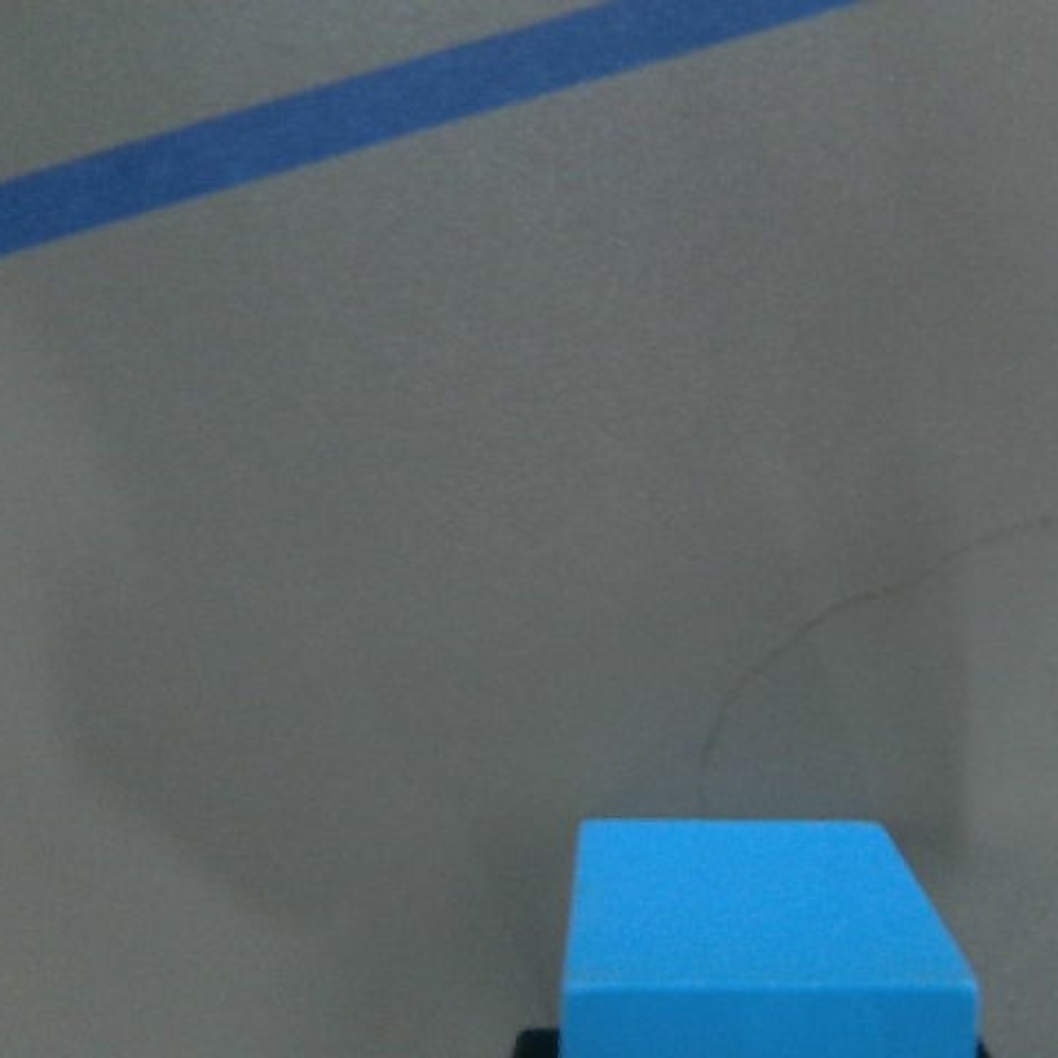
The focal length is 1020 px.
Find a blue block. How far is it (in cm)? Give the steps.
Position in the image: (724, 937)
Endpoints: (569, 938), (951, 938)
Apparent size = 951 − 569 = 382 px
True size ≈ 4.7 cm
Distance = focal length × true size / apparent size = 1020 × 4.7 / 382 = 12.5 cm
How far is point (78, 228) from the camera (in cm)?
15.4
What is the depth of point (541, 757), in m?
0.168
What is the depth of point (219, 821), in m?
0.167
